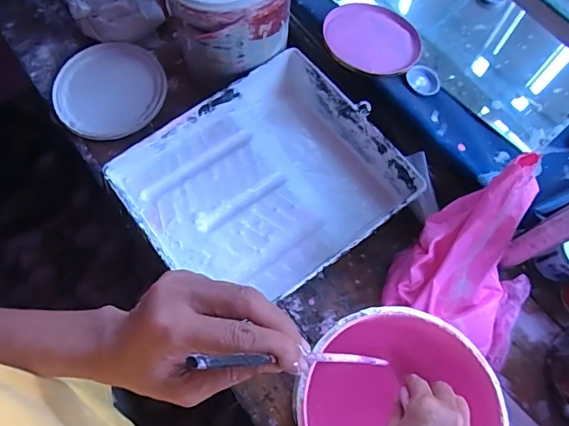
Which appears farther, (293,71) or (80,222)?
(80,222)

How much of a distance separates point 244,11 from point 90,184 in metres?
1.086

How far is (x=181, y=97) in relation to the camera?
71.9cm

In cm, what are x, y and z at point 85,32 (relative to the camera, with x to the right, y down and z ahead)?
(-33.2, -30.2, 72.9)

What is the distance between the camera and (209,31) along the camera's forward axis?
0.581 meters

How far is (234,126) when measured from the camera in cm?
68.5

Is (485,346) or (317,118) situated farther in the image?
(317,118)

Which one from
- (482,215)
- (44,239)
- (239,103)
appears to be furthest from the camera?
(44,239)

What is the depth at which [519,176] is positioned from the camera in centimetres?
51.2

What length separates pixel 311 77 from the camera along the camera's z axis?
679 millimetres

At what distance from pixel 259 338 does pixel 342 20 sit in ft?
1.969

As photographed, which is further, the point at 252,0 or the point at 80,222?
the point at 80,222

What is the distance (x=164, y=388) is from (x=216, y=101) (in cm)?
47.5

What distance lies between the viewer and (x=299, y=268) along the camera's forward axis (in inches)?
23.44

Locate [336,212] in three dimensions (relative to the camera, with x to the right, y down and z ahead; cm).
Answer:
(7.2, 0.0, 63.6)

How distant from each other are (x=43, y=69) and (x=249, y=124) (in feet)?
1.199

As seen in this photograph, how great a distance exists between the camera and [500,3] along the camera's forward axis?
0.737 metres

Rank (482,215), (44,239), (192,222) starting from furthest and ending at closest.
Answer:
1. (44,239)
2. (192,222)
3. (482,215)

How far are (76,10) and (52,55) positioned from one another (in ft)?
0.282

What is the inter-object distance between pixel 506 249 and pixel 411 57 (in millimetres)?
317

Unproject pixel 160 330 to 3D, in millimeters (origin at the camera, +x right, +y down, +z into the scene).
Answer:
(-65, 61, 231)

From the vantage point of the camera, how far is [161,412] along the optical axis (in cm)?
105.0

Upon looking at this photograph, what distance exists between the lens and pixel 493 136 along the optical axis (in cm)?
67.0
